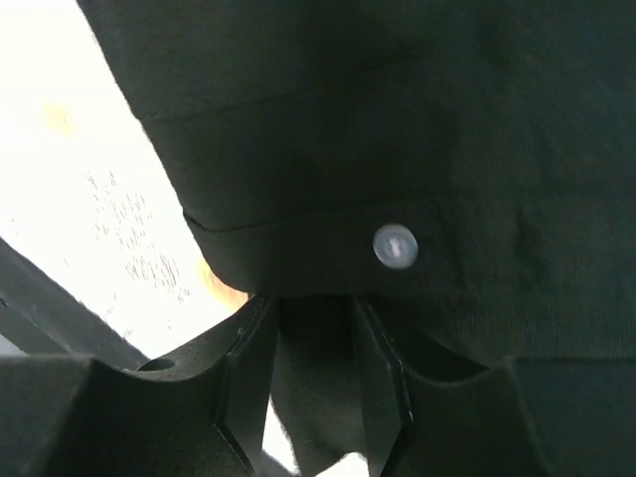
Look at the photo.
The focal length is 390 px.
Q: Which is further into the scene, pixel column 331, row 147 or pixel column 244, row 415?
A: Pixel column 331, row 147
Q: So how far away from us is pixel column 502, row 127 in this picture? I need it in cm. A rough figure will do.
A: 12 centimeters
Q: For this image, determine the depth of pixel column 190, row 258. I need it in cm. A rough figure will do.
A: 19 centimeters
Q: Between pixel column 397, row 84 and pixel column 244, row 415, what's the distance? I need it in cm. A rough figure will do.
A: 10 centimeters
Q: Give me the range from the camera to pixel column 257, row 306. I need it in cm. A rough figure will do.
A: 12 centimeters
Q: Please tell me whether pixel column 397, row 84 or pixel column 373, row 394 is farther from the camera.
A: Pixel column 397, row 84
Q: I'd like to know the distance between pixel column 373, row 394 and pixel column 257, row 306. I need it in cm. A rough figure will do.
A: 4 centimeters
